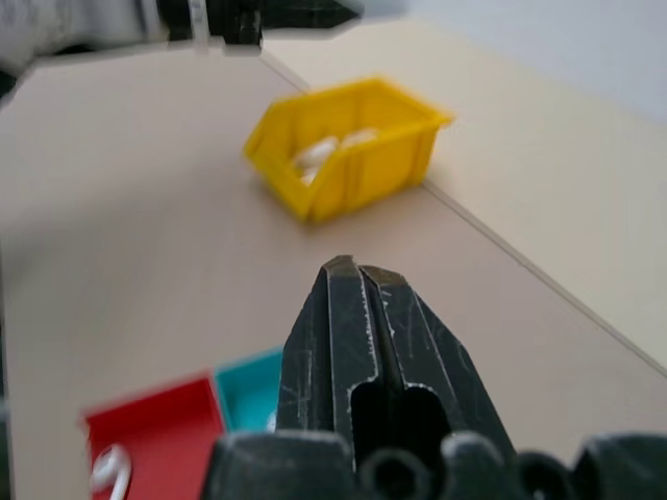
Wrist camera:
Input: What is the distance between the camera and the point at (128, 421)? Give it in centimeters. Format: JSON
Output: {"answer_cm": 22.7}
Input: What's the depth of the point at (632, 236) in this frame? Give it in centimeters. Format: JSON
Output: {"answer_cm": 39.6}
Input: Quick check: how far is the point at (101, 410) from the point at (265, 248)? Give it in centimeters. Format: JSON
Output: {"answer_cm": 18.2}
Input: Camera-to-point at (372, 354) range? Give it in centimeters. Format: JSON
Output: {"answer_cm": 6.2}
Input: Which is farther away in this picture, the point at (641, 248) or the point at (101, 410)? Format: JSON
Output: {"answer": "point at (641, 248)"}
